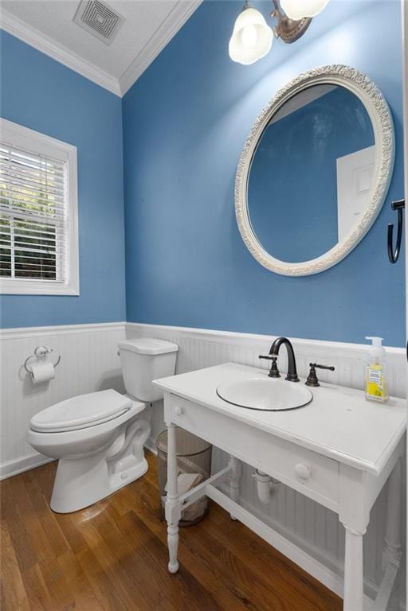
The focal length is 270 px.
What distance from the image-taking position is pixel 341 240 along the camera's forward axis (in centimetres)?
95

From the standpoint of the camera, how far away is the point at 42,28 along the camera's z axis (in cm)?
168

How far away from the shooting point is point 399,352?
0.83m

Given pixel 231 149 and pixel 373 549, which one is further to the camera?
pixel 231 149

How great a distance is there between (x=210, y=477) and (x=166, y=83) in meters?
2.31

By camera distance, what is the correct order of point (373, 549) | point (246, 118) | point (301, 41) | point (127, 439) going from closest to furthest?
point (373, 549) → point (301, 41) → point (246, 118) → point (127, 439)

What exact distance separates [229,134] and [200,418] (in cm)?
131

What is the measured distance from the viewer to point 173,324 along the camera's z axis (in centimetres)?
172

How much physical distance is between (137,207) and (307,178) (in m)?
1.36

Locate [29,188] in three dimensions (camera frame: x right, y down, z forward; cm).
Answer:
(-115, -77, 175)

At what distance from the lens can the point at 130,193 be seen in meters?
2.11

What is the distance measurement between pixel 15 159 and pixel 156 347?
1502 millimetres

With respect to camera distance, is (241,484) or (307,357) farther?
(241,484)

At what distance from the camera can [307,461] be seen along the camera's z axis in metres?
0.63

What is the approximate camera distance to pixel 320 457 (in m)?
0.60

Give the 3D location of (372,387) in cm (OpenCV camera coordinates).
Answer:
(51, 25, 80)

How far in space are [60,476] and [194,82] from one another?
2.26 m

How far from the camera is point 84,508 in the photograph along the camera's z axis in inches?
53.4

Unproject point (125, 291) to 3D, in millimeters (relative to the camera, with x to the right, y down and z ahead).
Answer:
(-645, -115, 2189)

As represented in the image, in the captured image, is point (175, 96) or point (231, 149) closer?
point (231, 149)

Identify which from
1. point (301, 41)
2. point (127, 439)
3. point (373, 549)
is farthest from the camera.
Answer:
point (127, 439)

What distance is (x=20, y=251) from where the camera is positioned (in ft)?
5.65

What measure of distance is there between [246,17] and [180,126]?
68 cm
